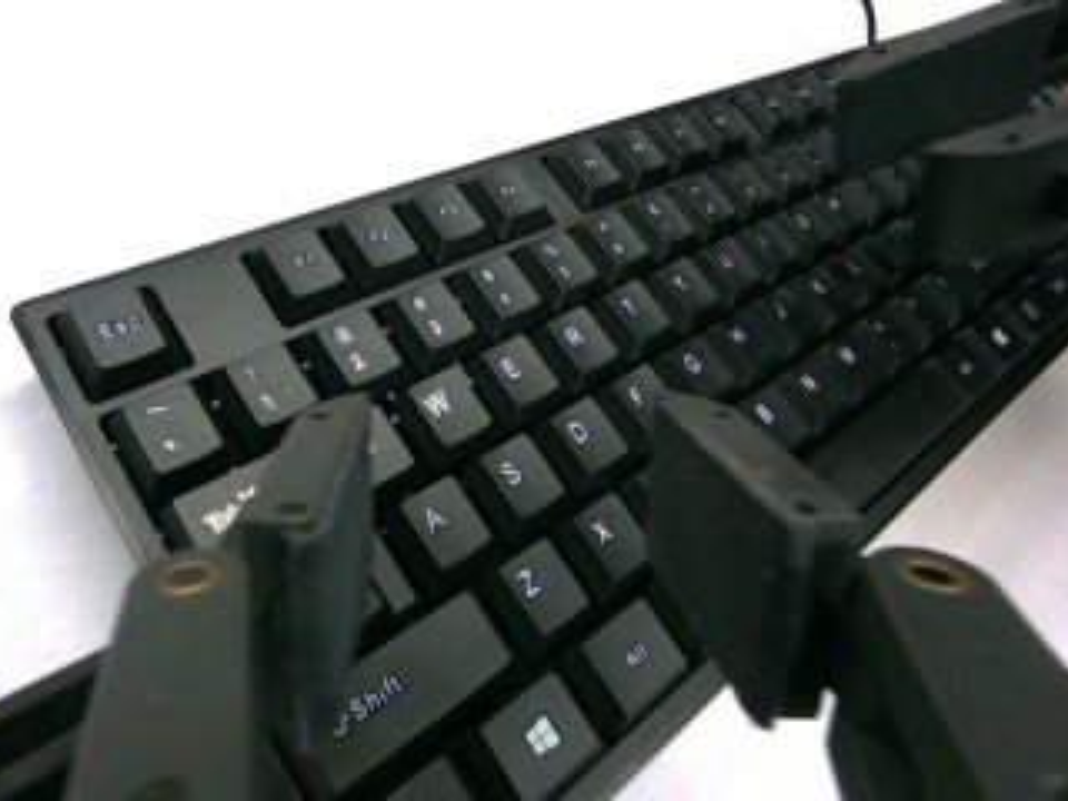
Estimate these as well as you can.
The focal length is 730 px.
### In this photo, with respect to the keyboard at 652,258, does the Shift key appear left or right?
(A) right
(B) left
(B) left

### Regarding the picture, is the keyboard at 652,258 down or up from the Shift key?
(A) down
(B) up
(B) up

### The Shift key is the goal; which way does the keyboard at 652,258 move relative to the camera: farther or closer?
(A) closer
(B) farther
(A) closer

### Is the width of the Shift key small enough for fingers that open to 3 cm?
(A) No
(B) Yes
(B) Yes

